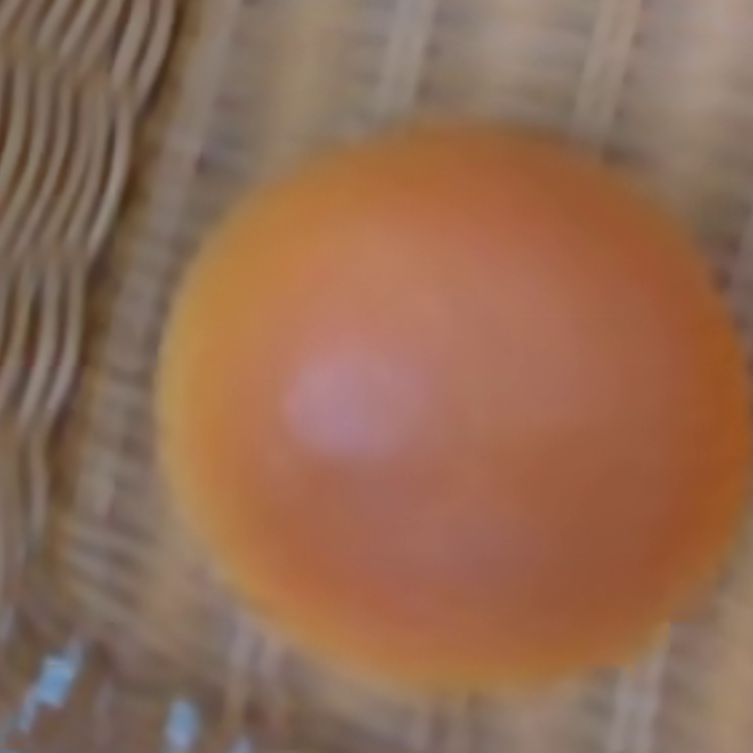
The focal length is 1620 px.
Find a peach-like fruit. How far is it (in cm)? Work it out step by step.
Position in the image: (455, 407)
Edge pixels: (442, 127), (469, 687)
Span in pixels = √((469 - 442)² + (687 - 127)²) = 561 px
Real span ≈ 6.5 cm
Depth = focal length × real span / span in pixels = 1620 × 6.5 / 561 = 18.8 cm
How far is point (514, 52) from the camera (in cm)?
22.9
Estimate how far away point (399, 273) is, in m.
0.18
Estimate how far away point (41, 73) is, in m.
0.21
